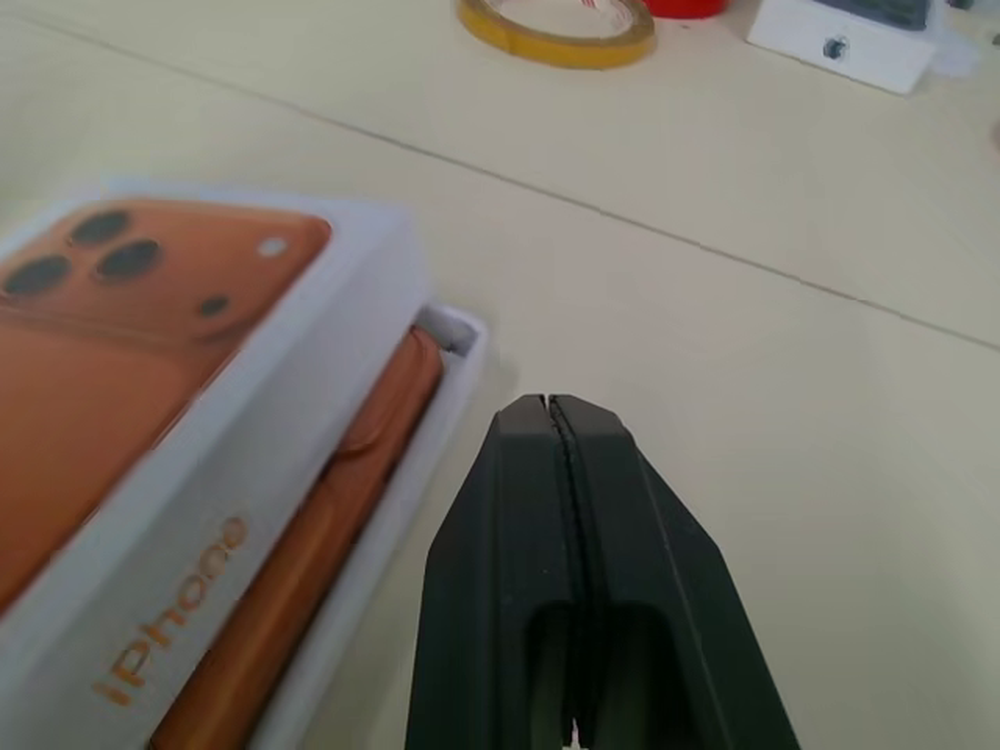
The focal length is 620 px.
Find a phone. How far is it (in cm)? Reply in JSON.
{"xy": [322, 563], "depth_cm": 11.6}
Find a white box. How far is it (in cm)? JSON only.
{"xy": [408, 457], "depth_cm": 14.4}
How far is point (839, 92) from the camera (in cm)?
33.6
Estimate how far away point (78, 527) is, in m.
0.087
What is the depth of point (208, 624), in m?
0.099
